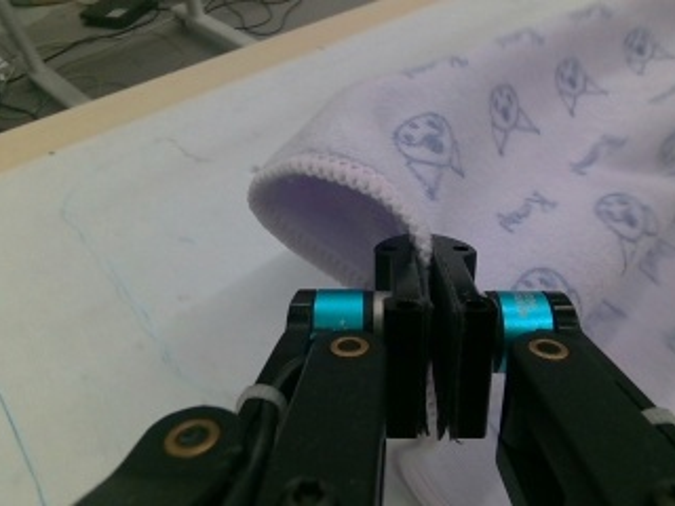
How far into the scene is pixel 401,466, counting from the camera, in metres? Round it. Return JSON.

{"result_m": 0.15}

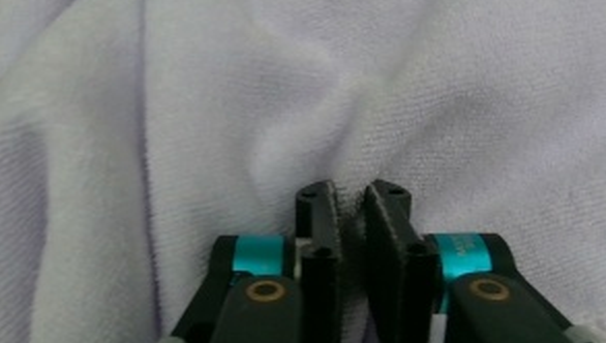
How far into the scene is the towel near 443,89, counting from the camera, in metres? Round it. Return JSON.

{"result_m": 0.12}

